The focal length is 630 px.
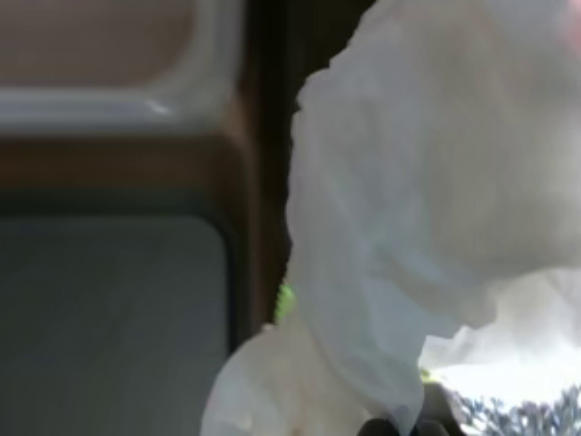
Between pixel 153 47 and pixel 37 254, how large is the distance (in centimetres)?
8.8

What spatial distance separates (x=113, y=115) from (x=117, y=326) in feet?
0.259

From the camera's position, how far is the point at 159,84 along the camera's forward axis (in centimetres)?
24.9

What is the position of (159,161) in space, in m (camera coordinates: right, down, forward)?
(-0.048, -0.021, 0.249)

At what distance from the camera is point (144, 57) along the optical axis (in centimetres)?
25.0

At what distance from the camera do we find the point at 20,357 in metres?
0.250

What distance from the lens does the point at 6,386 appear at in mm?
251

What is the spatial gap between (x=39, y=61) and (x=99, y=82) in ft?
0.074

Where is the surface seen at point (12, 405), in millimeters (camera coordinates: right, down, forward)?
(-101, 70, 250)

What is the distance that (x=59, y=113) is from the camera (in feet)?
0.819

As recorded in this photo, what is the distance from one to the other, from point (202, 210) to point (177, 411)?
0.253 feet

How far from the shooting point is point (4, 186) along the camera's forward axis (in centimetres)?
25.1

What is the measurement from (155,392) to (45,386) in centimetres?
4.0

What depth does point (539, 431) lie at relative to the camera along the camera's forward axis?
17.1 cm

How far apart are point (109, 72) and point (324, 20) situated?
83 millimetres

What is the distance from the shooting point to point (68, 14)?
0.823 feet

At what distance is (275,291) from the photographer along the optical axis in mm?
244

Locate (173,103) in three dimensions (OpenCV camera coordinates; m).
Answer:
(-0.043, -0.043, 0.248)
